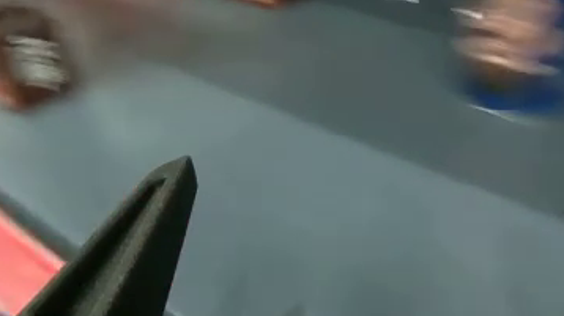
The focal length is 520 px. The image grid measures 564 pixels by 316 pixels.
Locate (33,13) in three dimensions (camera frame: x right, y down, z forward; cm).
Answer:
(-13.4, -7.9, 31.0)

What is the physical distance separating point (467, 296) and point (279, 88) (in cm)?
18.7

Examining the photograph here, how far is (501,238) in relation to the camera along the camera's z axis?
0.707 feet

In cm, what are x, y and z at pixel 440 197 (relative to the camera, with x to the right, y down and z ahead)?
(7.7, 1.9, 24.0)

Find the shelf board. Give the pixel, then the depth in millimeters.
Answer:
[378,224], 232 millimeters

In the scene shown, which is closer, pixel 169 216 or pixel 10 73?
pixel 169 216

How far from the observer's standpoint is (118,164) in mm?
289

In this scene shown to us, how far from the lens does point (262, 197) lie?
0.842 feet

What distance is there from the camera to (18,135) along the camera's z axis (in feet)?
1.046

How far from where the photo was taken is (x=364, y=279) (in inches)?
8.22

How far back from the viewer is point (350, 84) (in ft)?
1.084

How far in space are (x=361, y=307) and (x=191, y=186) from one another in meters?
0.104

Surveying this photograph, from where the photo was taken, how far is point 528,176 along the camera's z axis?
0.245 m

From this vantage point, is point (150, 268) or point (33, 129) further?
point (33, 129)

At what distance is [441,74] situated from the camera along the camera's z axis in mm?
327
